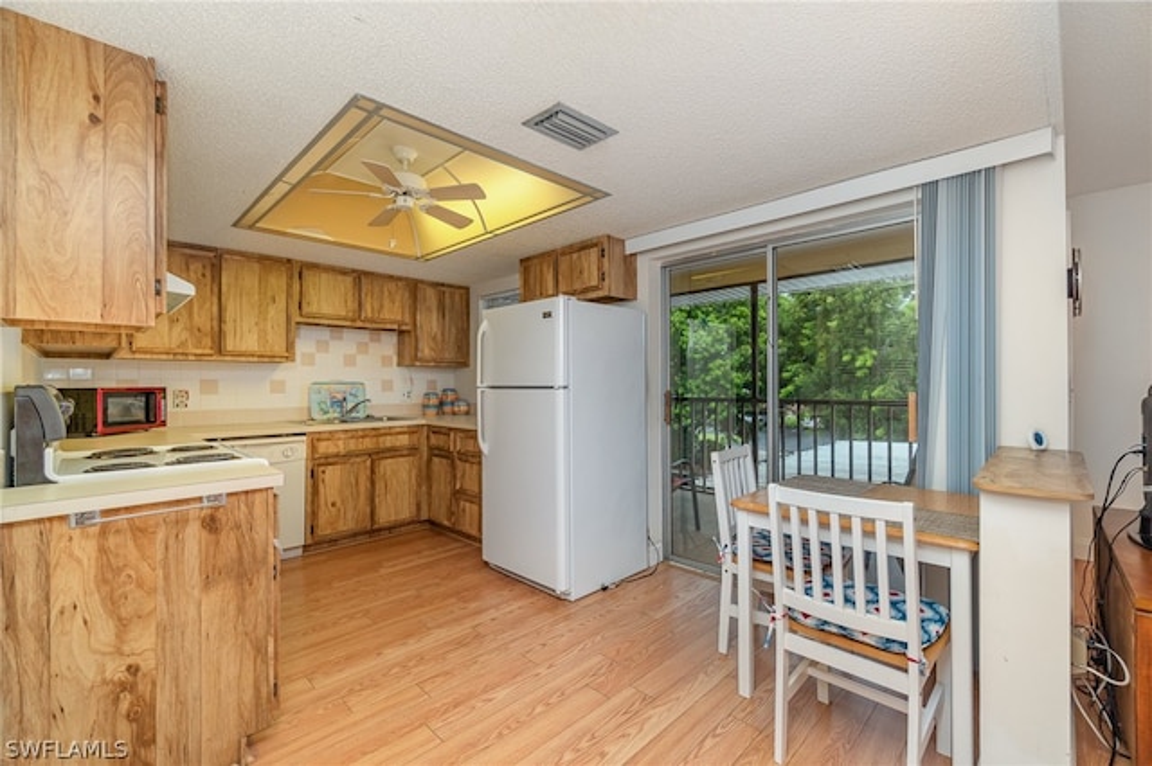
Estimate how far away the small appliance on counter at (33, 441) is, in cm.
154.7
